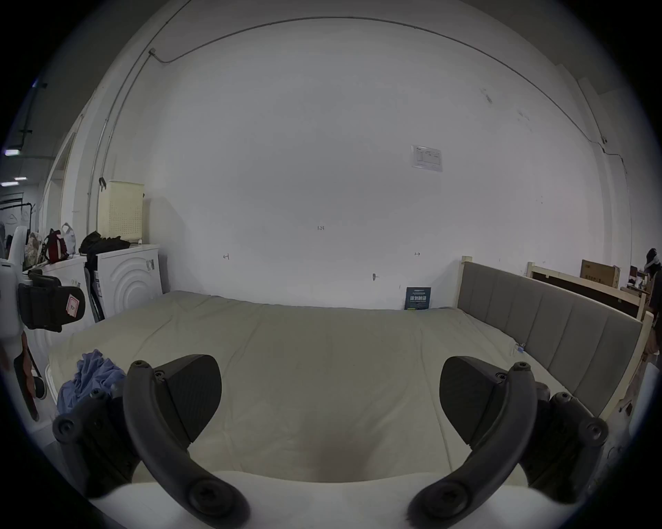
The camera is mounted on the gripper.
Depth of the spot at pixel [224, 113] from the viewer?
A. 103.2 cm
B. 47.5 cm
C. 224.2 cm
D. 486.8 cm
Answer: A
Say whether the spot at pixel [371, 258] sits closer to the lens than the spot at pixel [335, 314] does.
A. No
B. Yes
Answer: A
What's the depth of the spot at pixel [430, 179] in this frame?
A. 190.9 cm
B. 59.9 cm
C. 107.0 cm
D. 33.6 cm
Answer: C
In this picture, how far from the camera is the spot at pixel [265, 209]?
A. 36.9 cm
B. 21.0 cm
C. 113.9 cm
D. 64.8 cm
Answer: C
distance from camera to the spot at pixel [415, 266]?
A. 55.5 cm
B. 241.0 cm
C. 115.7 cm
Answer: C
